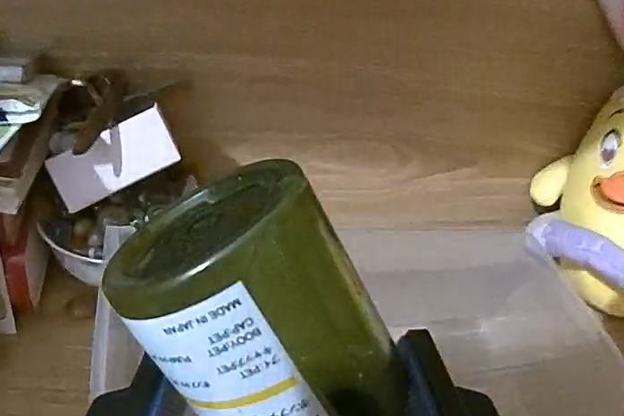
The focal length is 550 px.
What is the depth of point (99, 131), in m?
0.276
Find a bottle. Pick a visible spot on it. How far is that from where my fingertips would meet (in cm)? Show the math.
Where the fingertips would meet: pixel (292, 351), depth ~ 13.1 cm
Bottle: pixel (241, 292), depth ~ 8.3 cm
Ahead = object depth - fingertip depth = 8.3 - 13.1 = -4.8 cm
Right of the fingertips ~ -0.8 cm
Down from the fingertips ~ -2.2 cm
Distance = sqrt(ahead**2 + right**2 + down**2) = sqrt((-4.8)**2 + (-0.8)**2 + (-2.2)**2) = 5.3 cm
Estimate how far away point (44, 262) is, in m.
0.319
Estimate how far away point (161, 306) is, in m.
0.085
